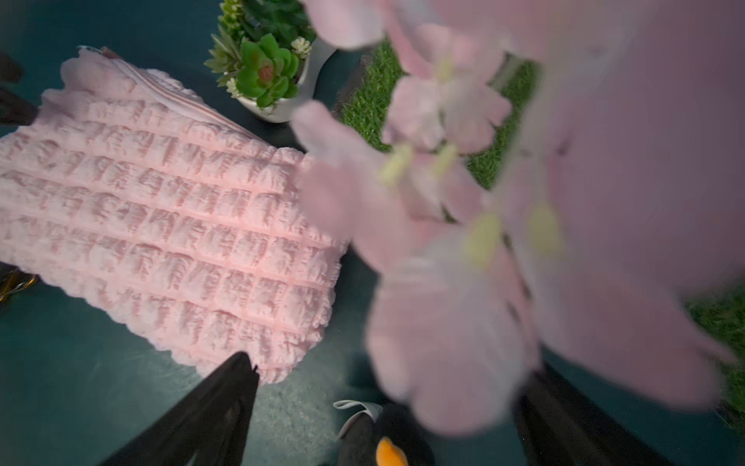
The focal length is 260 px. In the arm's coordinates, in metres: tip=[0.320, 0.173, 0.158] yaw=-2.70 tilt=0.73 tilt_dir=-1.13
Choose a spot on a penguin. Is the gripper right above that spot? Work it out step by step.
Penguin: at (375, 440)
Where the gripper would land: (380, 340)
Offset right in the image ≈ -0.003 m
Offset up in the image ≈ -0.057 m
Image right, in the arm's axes = (cos(yaw), sin(yaw)) = (cos(-2.70), sin(-2.70)) = (-0.904, -0.427)
Image up, in the arm's axes = (-sin(yaw), cos(yaw)) = (0.427, -0.904)
Move = offset right × image right + offset up × image up = -0.003 × (-0.904, -0.427) + (-0.057) × (0.427, -0.904) = (-0.022, 0.053) m
Target = tip + move = (0.320, 0.173) + (-0.022, 0.053) = (0.298, 0.226) m
Length of the move = √((-0.022)² + 0.053²) = 0.057 m
Lined up (within 0.02 m)? 0.057 ≥ 0.02, so no
